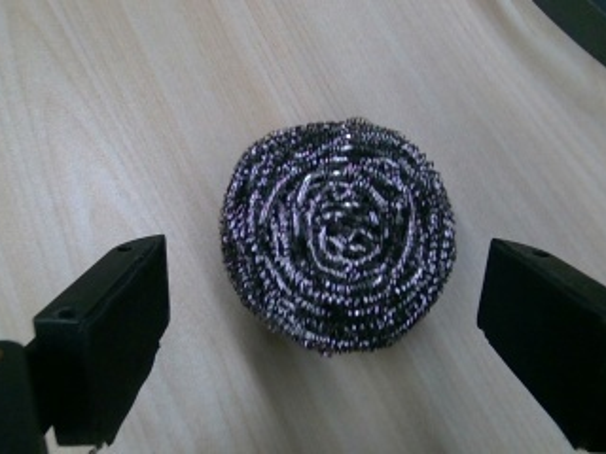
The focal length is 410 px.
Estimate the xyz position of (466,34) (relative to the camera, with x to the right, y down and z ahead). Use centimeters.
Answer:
(5.7, -6.7, 14.5)

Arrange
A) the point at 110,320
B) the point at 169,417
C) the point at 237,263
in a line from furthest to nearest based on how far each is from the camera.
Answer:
the point at 169,417 > the point at 237,263 > the point at 110,320

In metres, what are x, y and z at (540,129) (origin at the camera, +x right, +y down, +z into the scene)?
(0.079, -0.032, 0.140)

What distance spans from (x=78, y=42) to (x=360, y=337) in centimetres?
14.1

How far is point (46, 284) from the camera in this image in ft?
0.435

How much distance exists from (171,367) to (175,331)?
0.037 ft

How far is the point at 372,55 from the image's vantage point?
0.472 ft

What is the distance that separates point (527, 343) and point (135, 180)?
0.122 m

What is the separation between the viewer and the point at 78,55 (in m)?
0.144

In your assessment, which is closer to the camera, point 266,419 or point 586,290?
point 586,290

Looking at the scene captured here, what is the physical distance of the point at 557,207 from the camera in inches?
5.35

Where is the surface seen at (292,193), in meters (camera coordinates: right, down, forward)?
(-0.003, -0.008, 0.100)

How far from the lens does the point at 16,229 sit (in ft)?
0.442

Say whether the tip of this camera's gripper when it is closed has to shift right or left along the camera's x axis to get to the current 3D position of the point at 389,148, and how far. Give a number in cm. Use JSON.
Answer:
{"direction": "right", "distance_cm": 1.8}

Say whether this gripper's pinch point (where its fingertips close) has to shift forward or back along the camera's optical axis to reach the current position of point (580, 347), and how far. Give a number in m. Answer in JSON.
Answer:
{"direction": "back", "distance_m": 0.043}

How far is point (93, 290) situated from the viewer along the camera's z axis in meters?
0.069

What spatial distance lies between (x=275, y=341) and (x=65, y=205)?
0.085 m

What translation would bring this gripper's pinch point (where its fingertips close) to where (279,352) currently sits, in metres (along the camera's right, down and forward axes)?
(-0.011, 0.033, 0.017)

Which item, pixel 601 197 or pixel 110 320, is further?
pixel 601 197

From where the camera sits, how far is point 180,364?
129 mm

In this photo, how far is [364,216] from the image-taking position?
0.323 ft

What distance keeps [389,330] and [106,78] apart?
0.416 ft

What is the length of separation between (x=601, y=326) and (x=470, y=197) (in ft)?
0.248

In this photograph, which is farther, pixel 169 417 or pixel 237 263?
pixel 169 417

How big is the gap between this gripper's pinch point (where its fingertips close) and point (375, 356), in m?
0.043

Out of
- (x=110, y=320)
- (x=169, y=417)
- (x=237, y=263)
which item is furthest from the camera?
(x=169, y=417)

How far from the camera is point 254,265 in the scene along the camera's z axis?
10.0cm
